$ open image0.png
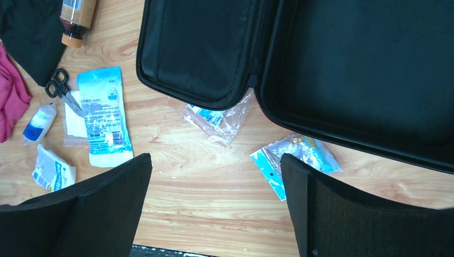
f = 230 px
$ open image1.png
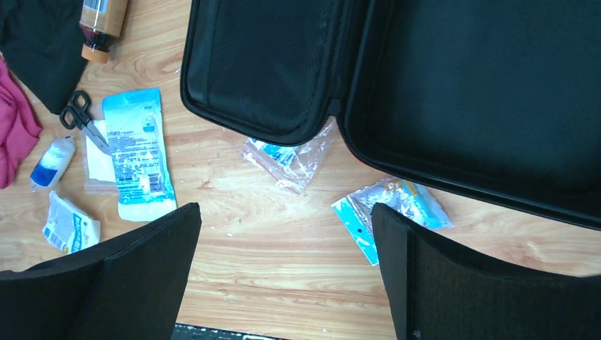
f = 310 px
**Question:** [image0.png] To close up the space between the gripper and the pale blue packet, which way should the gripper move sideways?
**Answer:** Left.

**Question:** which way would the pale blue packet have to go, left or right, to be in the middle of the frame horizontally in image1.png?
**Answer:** Right.

